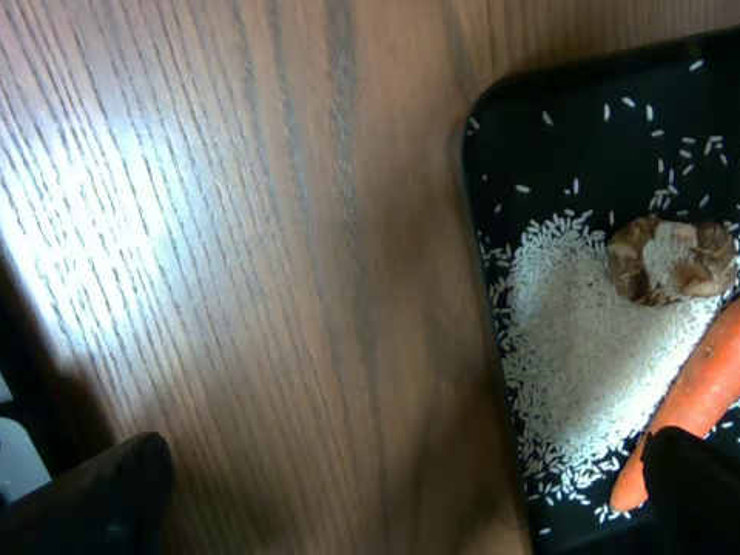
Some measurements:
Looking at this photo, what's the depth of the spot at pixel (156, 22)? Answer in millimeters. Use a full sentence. The camera is separated from the spot at pixel (156, 22) by 187 millimeters.
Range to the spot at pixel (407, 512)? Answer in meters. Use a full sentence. From the viewpoint of this photo, the spot at pixel (407, 512) is 0.259 meters away.
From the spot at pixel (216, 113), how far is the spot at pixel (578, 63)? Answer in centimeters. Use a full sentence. Measured point to point, the spot at pixel (216, 113) and the spot at pixel (578, 63) are 13.8 centimeters apart.
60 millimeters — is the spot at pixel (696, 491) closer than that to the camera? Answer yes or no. No.
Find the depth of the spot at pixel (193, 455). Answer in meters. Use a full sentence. The range from the camera to the spot at pixel (193, 455) is 0.235 meters.
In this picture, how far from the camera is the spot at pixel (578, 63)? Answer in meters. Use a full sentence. In this image, the depth of the spot at pixel (578, 63) is roughly 0.180 meters.
